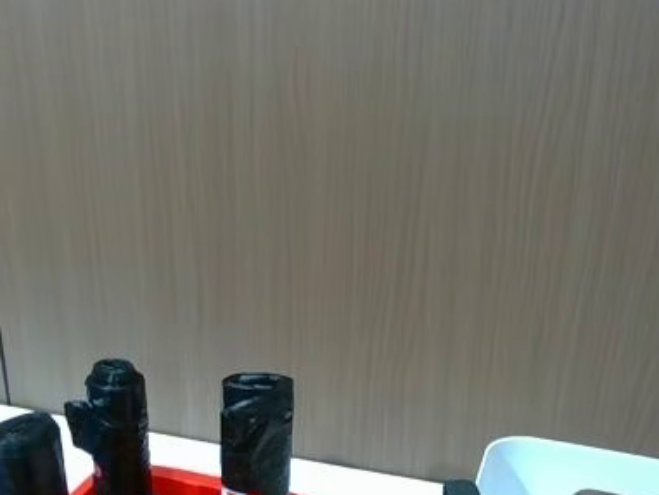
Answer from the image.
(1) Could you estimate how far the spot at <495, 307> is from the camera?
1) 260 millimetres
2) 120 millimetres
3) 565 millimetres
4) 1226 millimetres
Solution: 3
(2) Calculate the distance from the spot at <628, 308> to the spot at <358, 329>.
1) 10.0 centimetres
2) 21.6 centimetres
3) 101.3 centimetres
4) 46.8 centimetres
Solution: 2
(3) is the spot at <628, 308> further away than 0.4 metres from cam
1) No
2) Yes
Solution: 2
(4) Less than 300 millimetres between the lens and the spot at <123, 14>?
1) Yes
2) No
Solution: 2
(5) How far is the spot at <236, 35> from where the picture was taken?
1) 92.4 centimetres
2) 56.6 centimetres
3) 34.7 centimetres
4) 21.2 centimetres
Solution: 2
